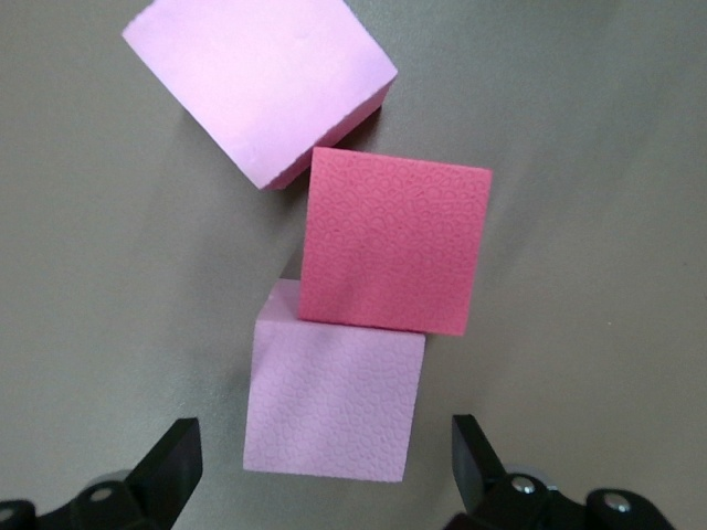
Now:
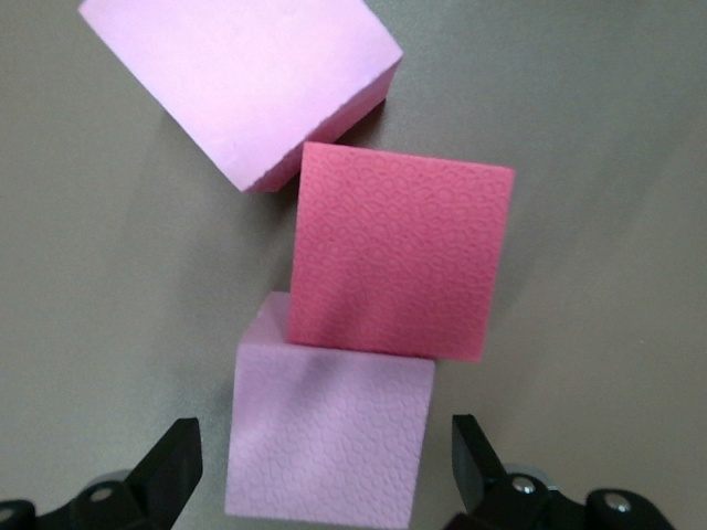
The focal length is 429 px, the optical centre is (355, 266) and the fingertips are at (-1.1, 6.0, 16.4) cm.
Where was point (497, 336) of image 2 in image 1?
[480, 316]
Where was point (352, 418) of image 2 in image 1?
[354, 384]
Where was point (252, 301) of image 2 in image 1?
[261, 288]
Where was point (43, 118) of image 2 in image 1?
[71, 122]
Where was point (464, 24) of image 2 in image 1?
[451, 40]
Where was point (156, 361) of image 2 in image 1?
[173, 342]
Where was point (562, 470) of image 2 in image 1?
[540, 445]
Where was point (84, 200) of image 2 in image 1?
[107, 196]
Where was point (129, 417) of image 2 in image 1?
[148, 394]
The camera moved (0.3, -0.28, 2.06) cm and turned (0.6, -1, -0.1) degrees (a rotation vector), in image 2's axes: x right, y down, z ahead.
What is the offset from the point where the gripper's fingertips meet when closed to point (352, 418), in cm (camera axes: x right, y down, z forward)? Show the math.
Match in image 1: (354, 384)
Lens distortion: small
With the camera's turn undone = (354, 384) rotated by (-0.6, 1, 0.1) degrees = (361, 389)
Disparity in y = 389 − 418 = -29 px
Pixels from centre = 389 − 266 = 123 px
Depth = (focal length × move down − pixels from centre × move ahead) / disparity = (429 × (-0.28) − 123 × 2.06) / (-29) = (-120.12 − 253.38) / (-29) = -373.5 / (-29) = 12.9 cm
Right of the camera = (x − centre x) × depth / focal length = (352 − 355) × 12.9 / 429 = -0.1 cm
Down from the camera = (y − centre y) × depth / focal length = (418 − 266) × 12.9 / 429 = 4.6 cm
From the fingertips = (right, down, depth) − fingertips = (-0.1, 4.6, 12.9) − (-1.1, 6.0, 16.4) = (1.0, -1.4, -3.5) cm
If I closed now, would that point be between the fingertips? maybe
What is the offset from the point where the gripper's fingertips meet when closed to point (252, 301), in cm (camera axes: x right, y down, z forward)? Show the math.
Match in image 1: (261, 288)
Lens distortion: small
With the camera's turn undone = (261, 288) rotated by (-0.6, 1, 0.1) degrees = (269, 292)
Disparity in x = 269 − 252 = 17 px
Pixels from centre = 269 − 355 = -86 px
Depth = (focal length × move right − pixels from centre × move ahead) / disparity = (429 × 0.3 − (-86) × 2.06) / 17 = (128.7 − (-177.16)) / 17 = 305.86 / 17 = 18.0 cm
Right of the camera = (x − centre x) × depth / focal length = (252 − 355) × 18.0 / 429 = -4.3 cm
Down from the camera = (y − centre y) × depth / focal length = (301 − 266) × 18.0 / 429 = 1.5 cm
From the fingertips = (right, down, depth) − fingertips = (-4.3, 1.5, 18.0) − (-1.1, 6.0, 16.4) = (-3.2, -4.5, 1.6) cm
If I closed now, would that point be between the fingertips? no
